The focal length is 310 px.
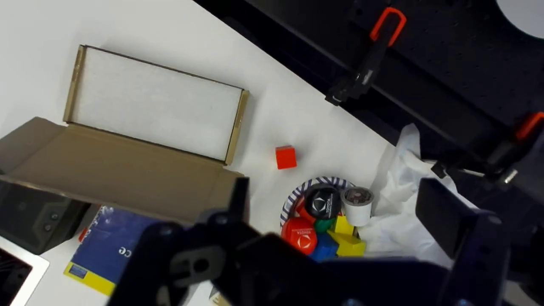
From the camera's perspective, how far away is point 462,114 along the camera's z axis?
38.1 cm

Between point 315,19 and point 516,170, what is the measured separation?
0.291 metres

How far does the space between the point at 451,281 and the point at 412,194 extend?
0.473 m

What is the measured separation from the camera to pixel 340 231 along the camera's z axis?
0.513 m

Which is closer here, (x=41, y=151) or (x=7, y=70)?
(x=41, y=151)

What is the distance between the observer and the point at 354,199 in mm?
475

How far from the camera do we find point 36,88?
51.1 centimetres

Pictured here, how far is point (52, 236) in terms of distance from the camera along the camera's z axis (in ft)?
1.552

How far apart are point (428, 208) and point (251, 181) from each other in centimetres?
40.4

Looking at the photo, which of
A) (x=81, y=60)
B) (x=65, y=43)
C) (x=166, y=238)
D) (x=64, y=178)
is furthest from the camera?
(x=65, y=43)

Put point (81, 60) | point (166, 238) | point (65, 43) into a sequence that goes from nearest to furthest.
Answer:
point (166, 238), point (81, 60), point (65, 43)

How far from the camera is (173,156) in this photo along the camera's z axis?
0.475 metres

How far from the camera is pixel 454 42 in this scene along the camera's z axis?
0.363 m

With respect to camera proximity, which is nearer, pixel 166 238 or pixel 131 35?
pixel 166 238

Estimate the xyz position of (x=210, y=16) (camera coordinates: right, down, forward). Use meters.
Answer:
(-0.103, -0.222, 0.503)

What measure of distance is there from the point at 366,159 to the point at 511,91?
0.225 metres

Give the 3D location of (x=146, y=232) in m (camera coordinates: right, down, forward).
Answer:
(-0.044, 0.027, 0.108)

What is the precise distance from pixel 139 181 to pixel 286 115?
0.250 m

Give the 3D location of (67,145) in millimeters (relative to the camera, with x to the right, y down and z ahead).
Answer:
(-290, -12, 439)

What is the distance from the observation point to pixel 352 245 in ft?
1.608

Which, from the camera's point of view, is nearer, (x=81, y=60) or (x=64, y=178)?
(x=64, y=178)

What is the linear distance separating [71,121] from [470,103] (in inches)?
21.88

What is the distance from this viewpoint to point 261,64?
1.689ft
